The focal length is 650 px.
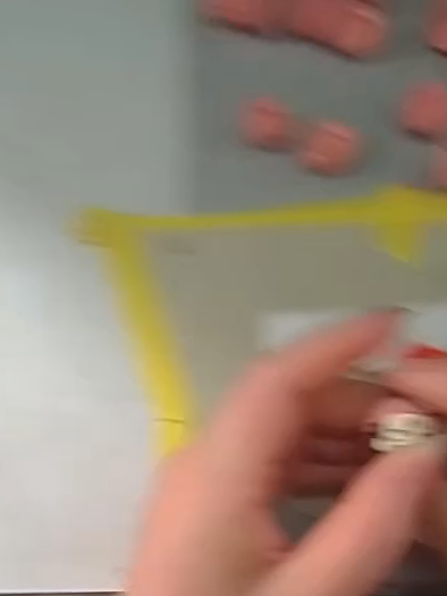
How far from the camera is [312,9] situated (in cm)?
29.8

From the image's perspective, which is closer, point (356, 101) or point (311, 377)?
point (311, 377)

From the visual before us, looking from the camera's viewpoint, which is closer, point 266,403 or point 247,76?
point 266,403

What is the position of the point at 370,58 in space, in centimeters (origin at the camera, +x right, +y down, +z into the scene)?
(6.0, -9.7, 29.1)

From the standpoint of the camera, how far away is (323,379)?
191 millimetres

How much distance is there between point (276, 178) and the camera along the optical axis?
28.5 centimetres

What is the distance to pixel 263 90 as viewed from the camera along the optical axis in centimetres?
28.7

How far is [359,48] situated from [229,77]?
5.5 centimetres

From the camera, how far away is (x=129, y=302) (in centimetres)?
26.4

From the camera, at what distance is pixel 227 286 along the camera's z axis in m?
0.267

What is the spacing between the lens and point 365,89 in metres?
0.281

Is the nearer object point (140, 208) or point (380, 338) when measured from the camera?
point (380, 338)

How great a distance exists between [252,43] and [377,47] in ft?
0.169

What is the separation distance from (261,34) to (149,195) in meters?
0.083

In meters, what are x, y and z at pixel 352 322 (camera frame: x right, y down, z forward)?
(0.038, 0.008, 0.198)

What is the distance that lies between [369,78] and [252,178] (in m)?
0.059

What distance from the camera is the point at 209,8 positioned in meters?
0.301

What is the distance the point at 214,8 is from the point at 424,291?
15.1 centimetres

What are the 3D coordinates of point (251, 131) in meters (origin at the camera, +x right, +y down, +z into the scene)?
(0.011, -0.069, 0.287)

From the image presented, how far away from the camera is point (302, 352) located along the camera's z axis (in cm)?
18.9

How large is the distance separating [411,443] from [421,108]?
5.91 inches
